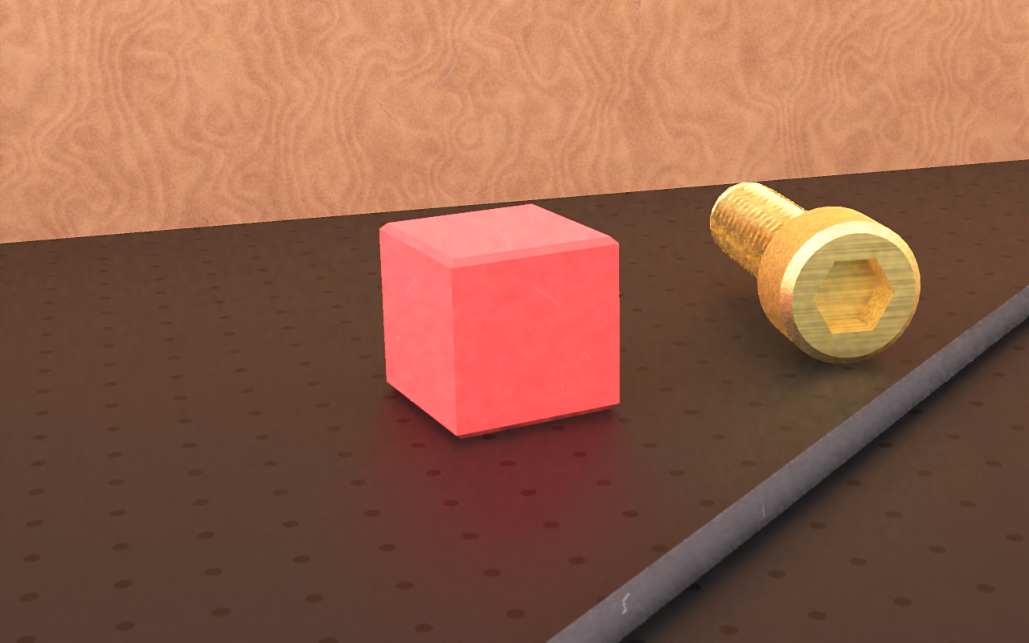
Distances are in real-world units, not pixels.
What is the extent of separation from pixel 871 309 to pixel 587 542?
0.359 ft

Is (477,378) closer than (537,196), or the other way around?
(477,378)

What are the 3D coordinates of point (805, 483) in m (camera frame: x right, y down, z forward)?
(0.048, 0.027, 0.249)

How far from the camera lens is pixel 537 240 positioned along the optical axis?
282 millimetres

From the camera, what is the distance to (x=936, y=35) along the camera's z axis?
1.630ft

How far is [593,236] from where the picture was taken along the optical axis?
284 millimetres

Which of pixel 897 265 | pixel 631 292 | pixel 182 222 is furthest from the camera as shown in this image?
pixel 182 222

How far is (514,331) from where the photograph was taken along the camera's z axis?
27.9 cm

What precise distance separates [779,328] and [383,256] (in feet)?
0.284

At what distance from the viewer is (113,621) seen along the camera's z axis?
0.709 ft

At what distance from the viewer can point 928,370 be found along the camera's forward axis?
29.6 centimetres

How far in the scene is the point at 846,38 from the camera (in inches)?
19.22

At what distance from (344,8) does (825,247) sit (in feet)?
0.634

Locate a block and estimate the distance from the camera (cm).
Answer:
(501, 317), 27.7 cm

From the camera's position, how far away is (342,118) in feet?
1.481

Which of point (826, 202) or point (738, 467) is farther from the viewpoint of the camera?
point (826, 202)

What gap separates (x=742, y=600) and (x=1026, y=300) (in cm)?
15.5

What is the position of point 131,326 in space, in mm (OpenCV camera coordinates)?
(-90, 1, 354)
